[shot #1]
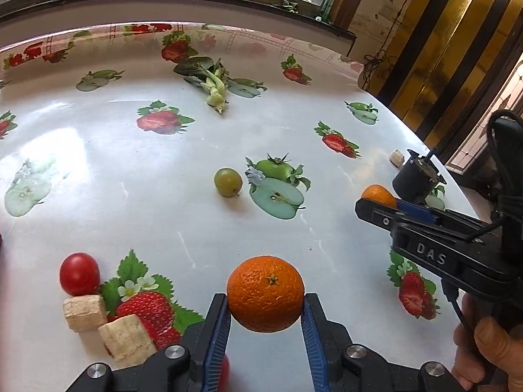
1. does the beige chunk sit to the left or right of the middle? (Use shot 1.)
left
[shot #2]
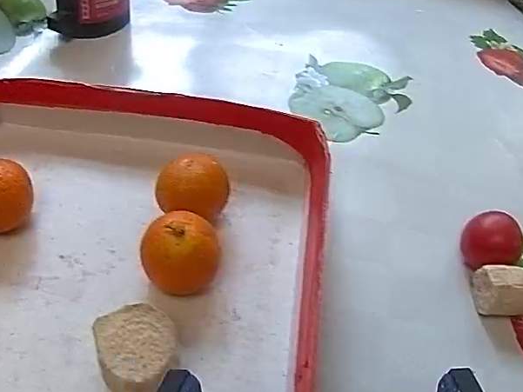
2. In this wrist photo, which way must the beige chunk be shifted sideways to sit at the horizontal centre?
right
